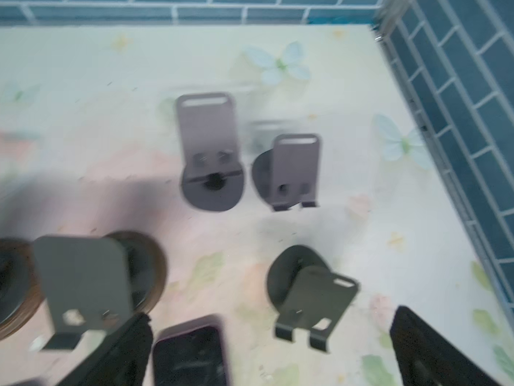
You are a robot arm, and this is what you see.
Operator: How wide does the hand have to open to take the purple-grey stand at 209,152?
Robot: 5.9 cm
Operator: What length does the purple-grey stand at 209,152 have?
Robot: 13.8 cm
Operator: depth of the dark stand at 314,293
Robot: 23.4 cm
